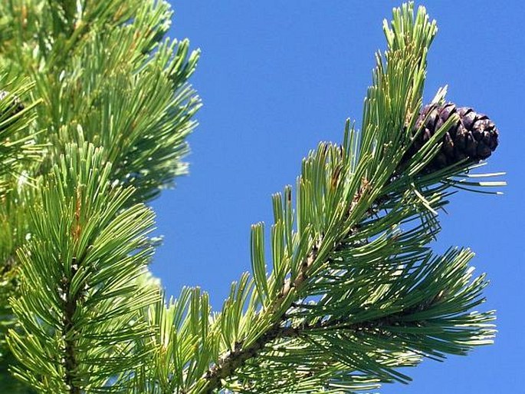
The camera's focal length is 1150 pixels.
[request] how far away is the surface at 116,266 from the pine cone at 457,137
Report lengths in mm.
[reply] 253 millimeters
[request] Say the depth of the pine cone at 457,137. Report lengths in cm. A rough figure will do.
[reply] 81 centimeters
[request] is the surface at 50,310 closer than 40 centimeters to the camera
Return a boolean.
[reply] False
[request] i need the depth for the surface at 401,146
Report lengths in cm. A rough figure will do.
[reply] 81 centimeters
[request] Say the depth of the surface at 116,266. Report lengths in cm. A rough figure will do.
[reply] 79 centimeters
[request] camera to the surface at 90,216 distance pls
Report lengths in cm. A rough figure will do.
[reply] 77 centimeters
